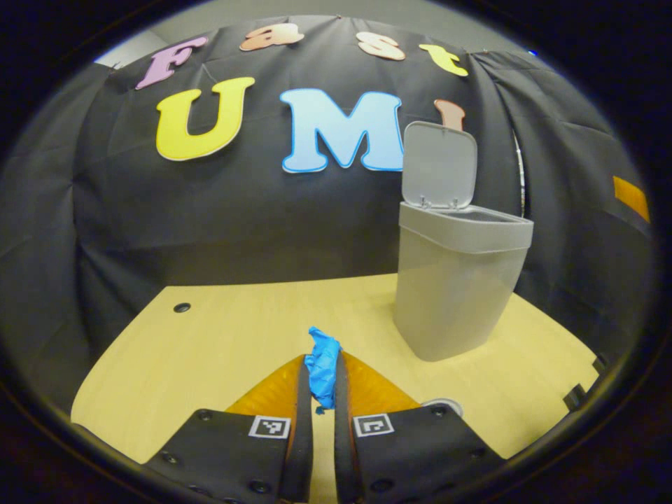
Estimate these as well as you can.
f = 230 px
(1) The pale wooden desktop near (208, 351) — depth, in millimetres?
Solution: roughly 380 millimetres
(2) How far away from the viewer does the grey garbage bin near (456, 287) sit, in millimetres?
Solution: roughly 296 millimetres
(3) I want to know how far the point at (393, 329) is from the camera. In millimetres, please.
Solution: roughly 478 millimetres
